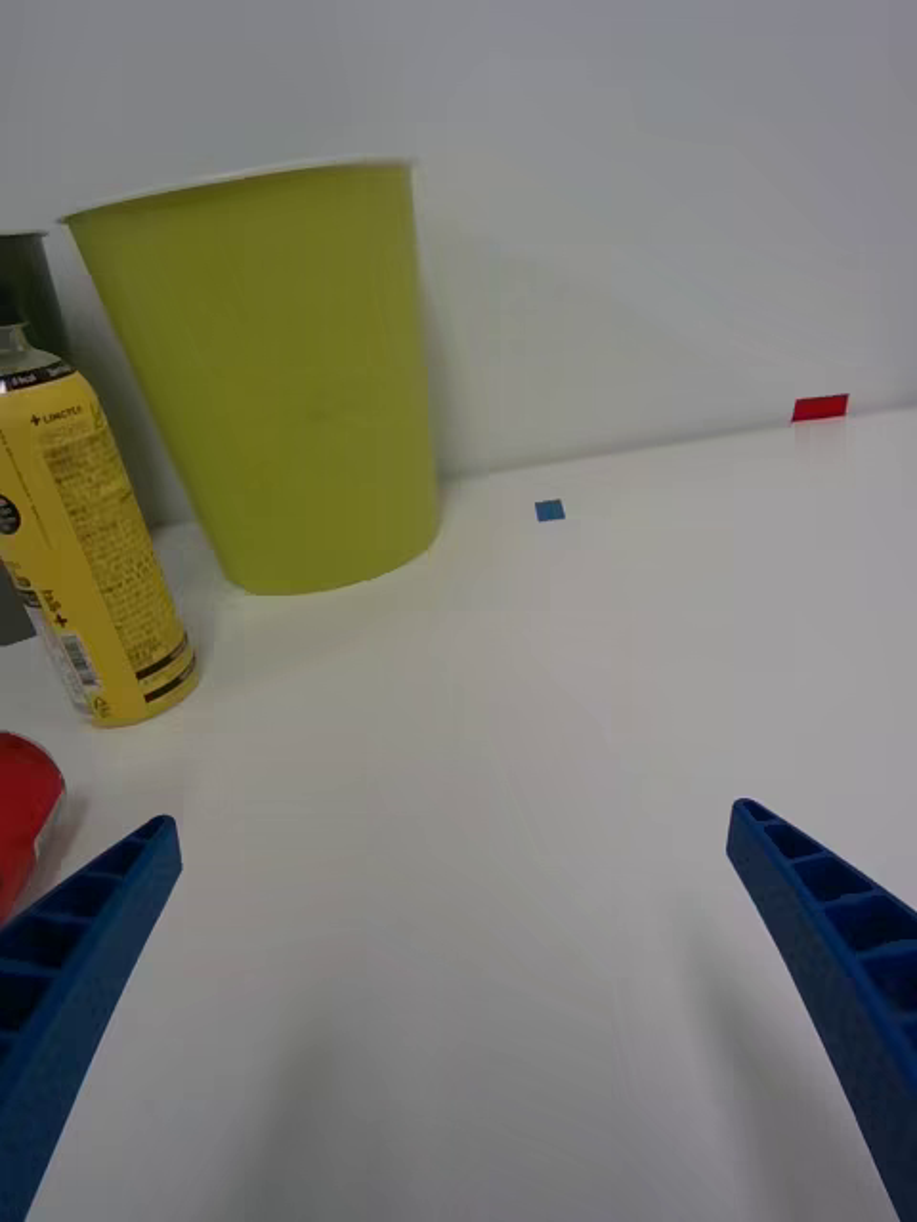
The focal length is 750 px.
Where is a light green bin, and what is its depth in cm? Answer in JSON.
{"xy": [285, 354], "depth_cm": 39.6}
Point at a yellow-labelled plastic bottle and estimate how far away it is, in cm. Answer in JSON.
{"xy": [71, 527], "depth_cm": 32.2}
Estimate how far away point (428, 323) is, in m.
0.569
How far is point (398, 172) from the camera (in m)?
0.397
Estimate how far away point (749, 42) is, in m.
0.489
